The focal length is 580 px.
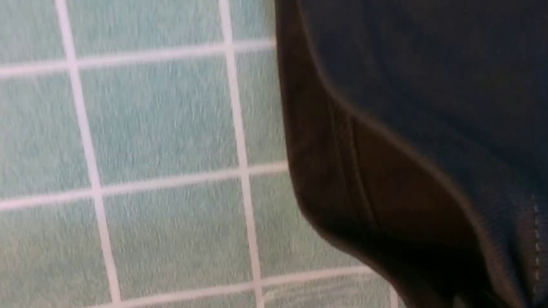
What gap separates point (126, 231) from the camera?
190mm

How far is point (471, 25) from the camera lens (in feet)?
0.60

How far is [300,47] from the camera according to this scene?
0.19m

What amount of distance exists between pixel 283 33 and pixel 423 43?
44mm

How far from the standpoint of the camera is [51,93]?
18.0 centimetres

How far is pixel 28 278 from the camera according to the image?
18.8 centimetres

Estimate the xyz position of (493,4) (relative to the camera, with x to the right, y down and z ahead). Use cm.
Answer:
(6.9, -4.7, 18.4)

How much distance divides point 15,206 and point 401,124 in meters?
0.12

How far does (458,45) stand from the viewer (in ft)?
0.60

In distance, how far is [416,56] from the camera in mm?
183

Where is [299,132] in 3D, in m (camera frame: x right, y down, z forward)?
(0.008, -0.007, 0.188)

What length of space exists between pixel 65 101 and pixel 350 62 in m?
0.09

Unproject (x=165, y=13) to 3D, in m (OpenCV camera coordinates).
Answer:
(-0.033, -0.043, 0.181)

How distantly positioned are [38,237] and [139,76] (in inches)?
2.41

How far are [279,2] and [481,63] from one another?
66 mm

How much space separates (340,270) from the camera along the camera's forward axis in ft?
0.67

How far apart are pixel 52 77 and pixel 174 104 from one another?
3.7 cm

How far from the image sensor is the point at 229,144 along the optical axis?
0.624 ft
